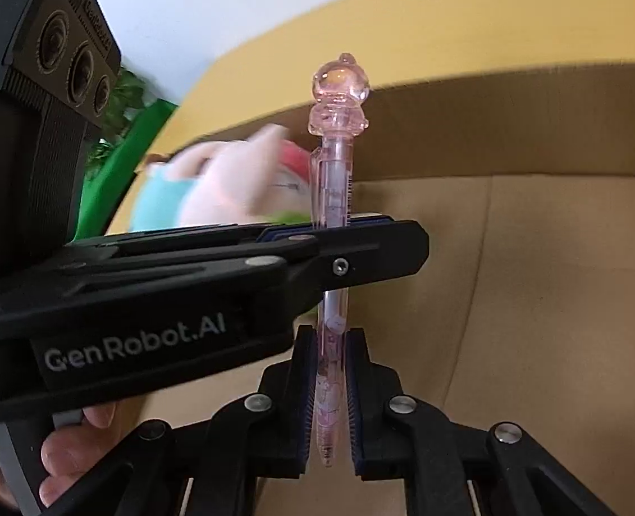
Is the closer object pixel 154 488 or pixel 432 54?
pixel 154 488

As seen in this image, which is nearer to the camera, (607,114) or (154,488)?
(154,488)

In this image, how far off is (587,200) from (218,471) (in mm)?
203

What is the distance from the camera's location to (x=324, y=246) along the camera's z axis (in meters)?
0.093

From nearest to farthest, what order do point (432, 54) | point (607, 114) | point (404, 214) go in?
point (607, 114), point (404, 214), point (432, 54)

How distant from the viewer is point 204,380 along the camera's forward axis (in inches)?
9.67

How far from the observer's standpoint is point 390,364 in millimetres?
176

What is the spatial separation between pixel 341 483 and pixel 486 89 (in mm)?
213

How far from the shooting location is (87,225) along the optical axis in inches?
34.43

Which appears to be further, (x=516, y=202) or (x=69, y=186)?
(x=516, y=202)

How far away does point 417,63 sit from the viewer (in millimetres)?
296

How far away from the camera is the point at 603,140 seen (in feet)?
0.404

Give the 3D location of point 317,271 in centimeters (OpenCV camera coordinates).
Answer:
(0.0, 0.4, 9.1)

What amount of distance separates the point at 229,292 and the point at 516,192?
178 millimetres

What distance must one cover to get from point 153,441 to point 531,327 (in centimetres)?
16.0

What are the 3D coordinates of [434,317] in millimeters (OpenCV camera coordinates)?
(62, 32, 173)

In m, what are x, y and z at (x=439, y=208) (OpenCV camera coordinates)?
(0.075, -0.030, 0.201)

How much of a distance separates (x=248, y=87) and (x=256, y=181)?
435mm

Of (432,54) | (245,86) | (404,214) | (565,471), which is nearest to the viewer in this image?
(565,471)

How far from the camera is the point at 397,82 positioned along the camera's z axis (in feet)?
0.509

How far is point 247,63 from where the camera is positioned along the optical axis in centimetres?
58.8

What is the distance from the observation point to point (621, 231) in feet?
0.417

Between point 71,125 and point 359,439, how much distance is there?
0.113 m
